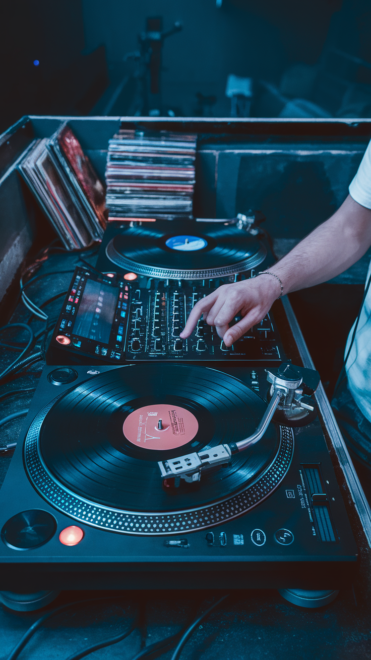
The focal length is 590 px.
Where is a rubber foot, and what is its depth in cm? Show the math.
Pixel: (309, 596)
Edge pixels: (278, 592), (335, 597)
Span in the image = √((335 − 278)² + (597 − 592)²) = 57 px
Physical span ≈ 6.5 cm
Distance from the camera = focal length × physical span ÷ span in the image = 590 × 6.5 ÷ 57 = 67.3 cm
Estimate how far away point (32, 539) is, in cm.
64.5
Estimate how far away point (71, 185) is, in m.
1.380
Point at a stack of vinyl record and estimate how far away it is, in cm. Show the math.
Pixel: (65, 187)
Edge pixels: (46, 139), (89, 244)
Span in the image = √((89 − 46)² + (244 − 139)²) = 113 px
Physical span ≈ 26.7 cm
Distance from the camera = focal length × physical span ÷ span in the image = 590 × 26.7 ÷ 113 = 139.4 cm
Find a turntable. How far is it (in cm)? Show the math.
Pixel: (182, 250)
Edge pixels: (101, 250), (265, 249)
Span in the image = √((265 − 101)² + (250 − 249)²) = 164 px
Physical span ≈ 33.3 cm
Distance from the camera = focal length × physical span ÷ span in the image = 590 × 33.3 ÷ 164 = 119.8 cm
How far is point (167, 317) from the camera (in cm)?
99.0
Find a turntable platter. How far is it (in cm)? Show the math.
Pixel: (129, 446)
Edge pixels: (24, 452), (292, 443)
Span in the image = √((292 − 24)² + (452 − 443)²) = 268 px
Physical span ≈ 33.3 cm
Distance from the camera = focal length × physical span ÷ span in the image = 590 × 33.3 ÷ 268 = 73.3 cm
